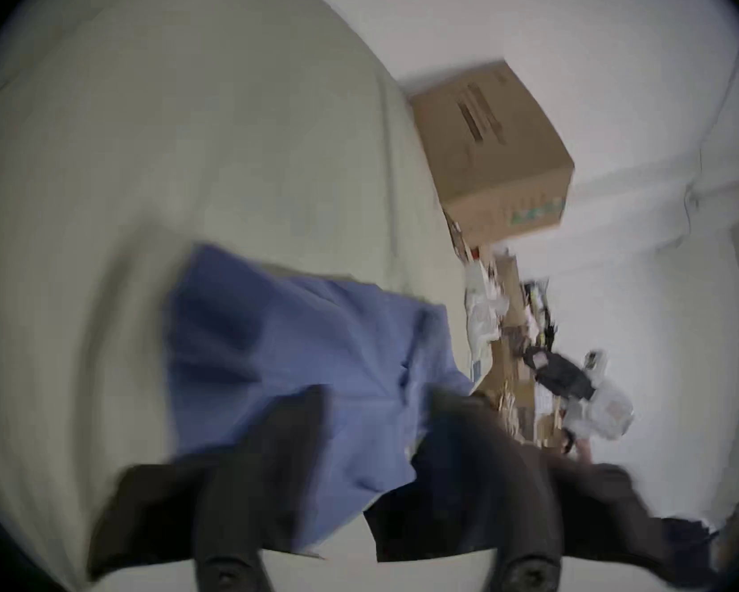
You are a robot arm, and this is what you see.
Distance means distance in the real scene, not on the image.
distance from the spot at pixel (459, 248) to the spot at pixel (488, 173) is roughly 11.9 inches
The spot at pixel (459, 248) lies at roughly 34.8 inches from the camera.
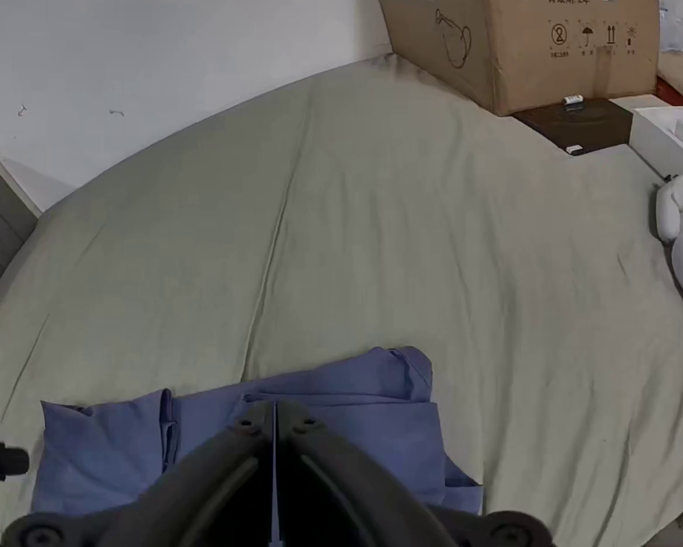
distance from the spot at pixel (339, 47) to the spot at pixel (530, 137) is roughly 28.2 inches
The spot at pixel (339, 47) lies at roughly 35.3 inches from the camera.
